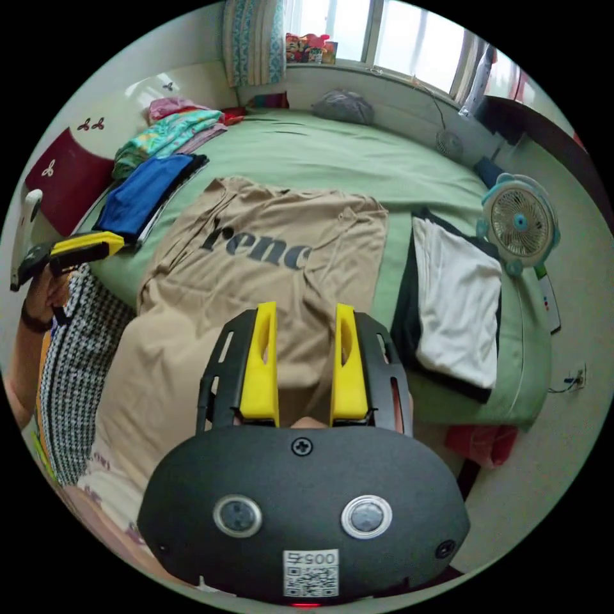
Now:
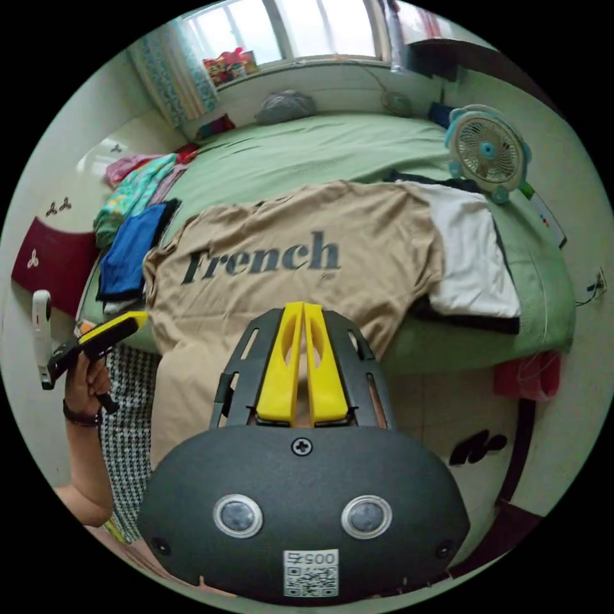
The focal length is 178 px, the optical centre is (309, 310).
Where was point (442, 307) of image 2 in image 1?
[427, 361]
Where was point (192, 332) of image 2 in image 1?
[172, 300]
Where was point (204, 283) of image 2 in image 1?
[200, 253]
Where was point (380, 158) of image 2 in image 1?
[415, 190]
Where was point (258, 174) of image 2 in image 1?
[293, 162]
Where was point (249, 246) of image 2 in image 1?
[258, 230]
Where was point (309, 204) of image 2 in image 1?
[332, 211]
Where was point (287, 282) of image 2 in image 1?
[284, 280]
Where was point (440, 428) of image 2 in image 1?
hidden
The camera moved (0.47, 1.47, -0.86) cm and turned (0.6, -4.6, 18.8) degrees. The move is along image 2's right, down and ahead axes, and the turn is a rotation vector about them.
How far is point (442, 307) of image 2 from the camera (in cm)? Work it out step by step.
Same point in image 1: (427, 361)
Lens distortion: too large to triangulate
Depth by eye ≈ 21.2 cm
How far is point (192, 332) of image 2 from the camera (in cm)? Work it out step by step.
Same point in image 1: (172, 300)
Lens distortion: too large to triangulate
Depth by eye ≈ 32.3 cm
